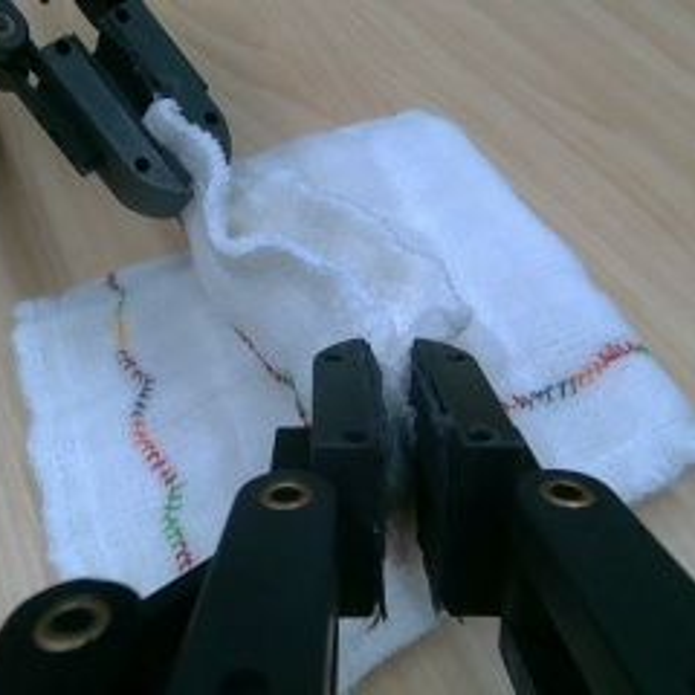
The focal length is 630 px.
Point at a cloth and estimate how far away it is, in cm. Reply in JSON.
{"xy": [366, 236], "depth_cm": 11.4}
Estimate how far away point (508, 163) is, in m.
0.23
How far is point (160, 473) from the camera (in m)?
0.16
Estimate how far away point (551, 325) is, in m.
0.15
